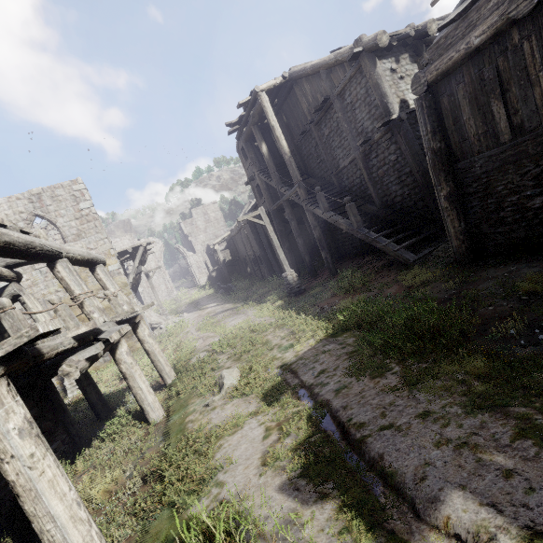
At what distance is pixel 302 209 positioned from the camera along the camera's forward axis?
20.6 metres

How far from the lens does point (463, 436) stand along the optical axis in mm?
2958

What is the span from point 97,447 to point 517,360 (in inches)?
340

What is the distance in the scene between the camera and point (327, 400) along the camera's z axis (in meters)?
4.66

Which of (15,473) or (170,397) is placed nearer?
(15,473)

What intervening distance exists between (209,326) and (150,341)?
20.9 ft

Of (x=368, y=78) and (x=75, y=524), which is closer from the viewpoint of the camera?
(x=75, y=524)

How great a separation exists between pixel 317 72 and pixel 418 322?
13.6 m

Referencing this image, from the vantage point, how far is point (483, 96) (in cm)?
661

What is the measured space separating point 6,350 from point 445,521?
4363 mm

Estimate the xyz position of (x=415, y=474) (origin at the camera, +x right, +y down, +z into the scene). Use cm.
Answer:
(132, 185, 281)

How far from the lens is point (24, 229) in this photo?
6.47m

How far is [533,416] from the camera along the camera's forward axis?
9.22 feet

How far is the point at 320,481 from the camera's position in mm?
3127

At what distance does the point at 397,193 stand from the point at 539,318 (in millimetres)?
9201

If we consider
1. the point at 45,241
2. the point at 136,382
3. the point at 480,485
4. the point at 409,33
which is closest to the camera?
the point at 480,485

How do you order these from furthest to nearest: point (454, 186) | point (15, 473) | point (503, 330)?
point (454, 186) → point (503, 330) → point (15, 473)

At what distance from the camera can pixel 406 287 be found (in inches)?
351

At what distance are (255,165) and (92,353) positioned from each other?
55.5ft

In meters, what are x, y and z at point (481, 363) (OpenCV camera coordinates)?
(2.55, 1.11, 3.73)

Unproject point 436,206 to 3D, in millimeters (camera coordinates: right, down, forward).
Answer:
(6149, -2440, 11293)

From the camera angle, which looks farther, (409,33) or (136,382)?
(409,33)

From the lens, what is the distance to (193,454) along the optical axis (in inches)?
188
